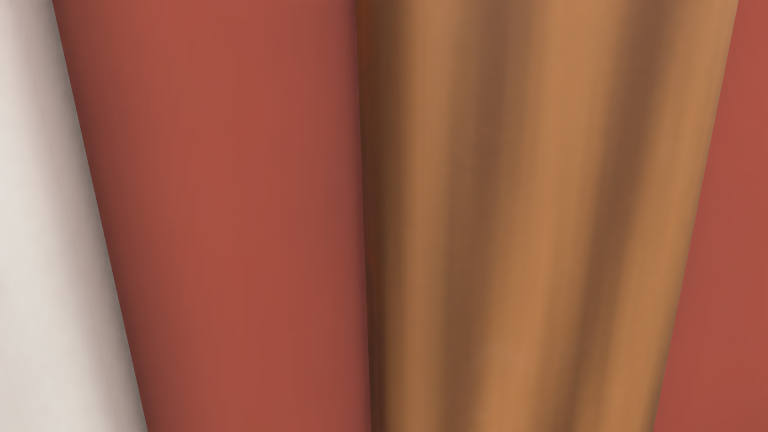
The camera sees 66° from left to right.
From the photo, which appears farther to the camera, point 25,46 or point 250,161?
point 250,161

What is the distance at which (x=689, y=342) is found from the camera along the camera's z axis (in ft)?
1.08

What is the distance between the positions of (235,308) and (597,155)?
15.7 cm

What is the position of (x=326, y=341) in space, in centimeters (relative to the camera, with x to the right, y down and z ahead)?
(-2.6, 5.6, 26.6)

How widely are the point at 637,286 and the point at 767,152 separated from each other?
11.3 cm

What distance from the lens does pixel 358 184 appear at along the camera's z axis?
0.24m

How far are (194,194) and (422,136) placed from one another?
9.0 cm

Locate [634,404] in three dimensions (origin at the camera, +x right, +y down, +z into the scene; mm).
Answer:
(117, 88, 276)

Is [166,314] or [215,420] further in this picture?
[215,420]

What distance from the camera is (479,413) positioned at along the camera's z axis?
252 mm

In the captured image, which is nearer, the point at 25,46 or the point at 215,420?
the point at 25,46

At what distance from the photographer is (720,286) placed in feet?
1.05

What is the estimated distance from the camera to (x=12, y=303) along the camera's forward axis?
0.539 feet

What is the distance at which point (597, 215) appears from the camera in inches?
9.05

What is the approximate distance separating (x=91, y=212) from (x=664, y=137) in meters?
0.21

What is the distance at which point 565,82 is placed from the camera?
20.5 centimetres

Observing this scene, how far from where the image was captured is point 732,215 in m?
0.30

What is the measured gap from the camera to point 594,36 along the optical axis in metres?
0.20

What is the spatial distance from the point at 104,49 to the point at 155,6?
0.02m

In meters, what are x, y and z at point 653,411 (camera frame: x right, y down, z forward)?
(0.131, 0.095, 0.287)

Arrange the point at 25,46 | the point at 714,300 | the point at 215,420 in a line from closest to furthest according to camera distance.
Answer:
the point at 25,46 < the point at 215,420 < the point at 714,300

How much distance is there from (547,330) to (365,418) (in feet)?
0.34

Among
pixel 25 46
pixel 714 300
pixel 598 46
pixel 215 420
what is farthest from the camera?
pixel 714 300
